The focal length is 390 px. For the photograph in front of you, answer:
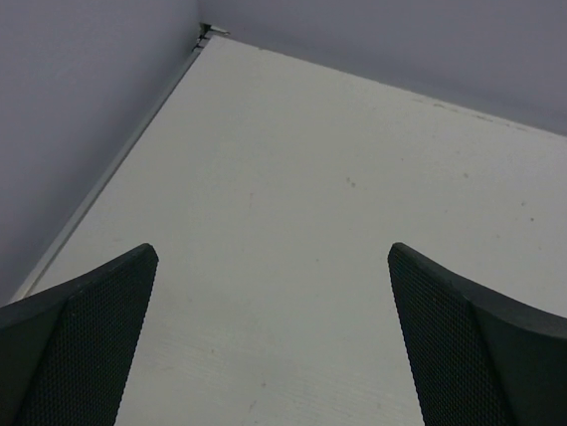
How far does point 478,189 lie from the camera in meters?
0.562

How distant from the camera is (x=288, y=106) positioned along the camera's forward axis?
0.616 metres

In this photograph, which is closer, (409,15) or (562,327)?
(562,327)

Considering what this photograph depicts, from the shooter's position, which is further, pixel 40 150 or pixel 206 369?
pixel 40 150

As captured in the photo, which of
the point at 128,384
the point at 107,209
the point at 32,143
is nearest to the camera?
the point at 128,384

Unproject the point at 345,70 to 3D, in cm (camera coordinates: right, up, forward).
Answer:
(11.4, 26.0, 70.1)

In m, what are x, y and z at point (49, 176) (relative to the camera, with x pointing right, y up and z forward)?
(-0.274, 0.043, 0.453)

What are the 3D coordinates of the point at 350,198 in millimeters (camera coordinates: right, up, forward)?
(91, 20, 527)

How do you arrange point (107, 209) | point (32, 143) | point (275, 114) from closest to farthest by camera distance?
point (32, 143) → point (107, 209) → point (275, 114)

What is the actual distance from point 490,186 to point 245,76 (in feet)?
1.394

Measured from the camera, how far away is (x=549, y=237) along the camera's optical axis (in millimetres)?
528

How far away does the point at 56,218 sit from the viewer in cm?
47.7

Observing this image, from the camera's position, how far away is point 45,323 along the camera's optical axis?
8.3 cm

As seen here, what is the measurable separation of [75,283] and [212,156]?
44.9 cm

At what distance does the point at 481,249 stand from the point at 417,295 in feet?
1.459

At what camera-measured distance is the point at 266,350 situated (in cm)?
40.7

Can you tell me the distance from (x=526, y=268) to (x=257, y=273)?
1.150 feet

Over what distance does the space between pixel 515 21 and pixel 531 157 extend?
210mm

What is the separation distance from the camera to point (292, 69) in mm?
669

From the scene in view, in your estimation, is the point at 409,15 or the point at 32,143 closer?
the point at 32,143

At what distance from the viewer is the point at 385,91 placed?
663mm

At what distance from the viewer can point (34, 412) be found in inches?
3.14

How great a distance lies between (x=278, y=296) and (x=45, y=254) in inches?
11.00
